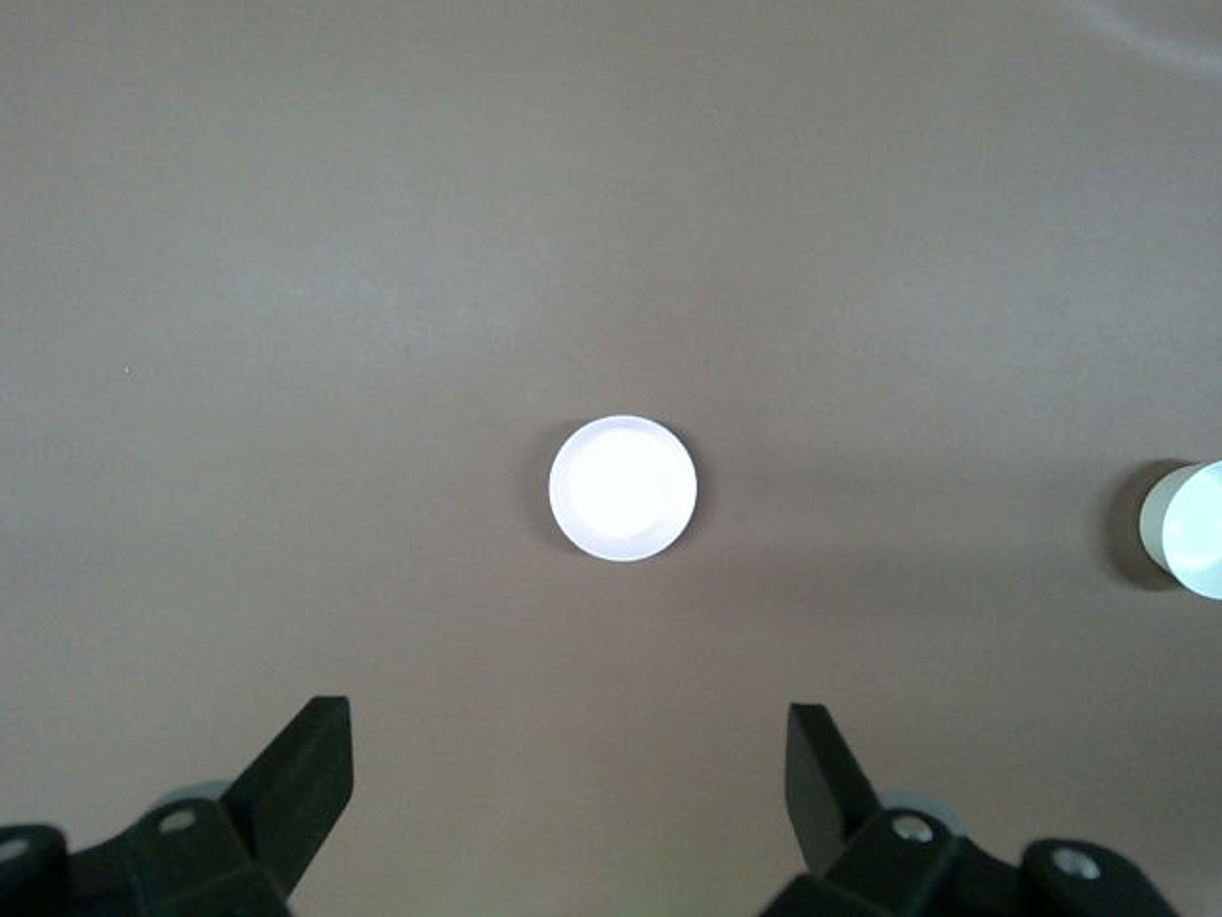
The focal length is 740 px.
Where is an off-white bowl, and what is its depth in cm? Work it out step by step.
Location: (1188, 530)
Edge pixels: (1179, 469), (1179, 583)
Span in the image = 583 - 469 = 114 px
Physical span: about 9.6 cm
Distance = focal length * physical span / span in the image = 740 * 9.6 / 114 = 62.3 cm
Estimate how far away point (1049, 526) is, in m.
0.647
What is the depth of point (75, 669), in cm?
66.3
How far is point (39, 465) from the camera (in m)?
0.640
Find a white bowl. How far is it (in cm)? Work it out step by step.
Location: (623, 488)
Edge pixels: (548, 489), (697, 489)
Span in the image = 697 - 548 = 149 px
Physical span: about 12.4 cm
Distance = focal length * physical span / span in the image = 740 * 12.4 / 149 = 61.6 cm
